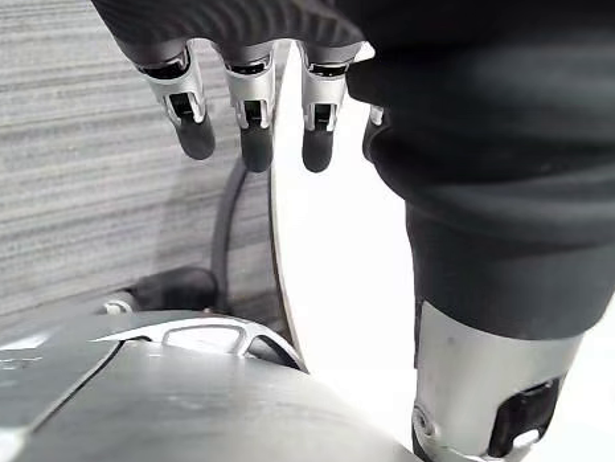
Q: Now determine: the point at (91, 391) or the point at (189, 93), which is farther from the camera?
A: point at (189, 93)
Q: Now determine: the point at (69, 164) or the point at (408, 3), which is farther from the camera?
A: point at (69, 164)
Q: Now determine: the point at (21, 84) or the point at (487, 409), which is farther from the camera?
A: point at (21, 84)
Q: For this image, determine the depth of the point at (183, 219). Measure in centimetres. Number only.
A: 55.6
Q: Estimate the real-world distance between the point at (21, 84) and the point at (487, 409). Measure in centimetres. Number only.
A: 66.5
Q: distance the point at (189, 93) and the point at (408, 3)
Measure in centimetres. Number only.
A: 11.1
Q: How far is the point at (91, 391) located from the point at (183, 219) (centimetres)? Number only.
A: 44.8
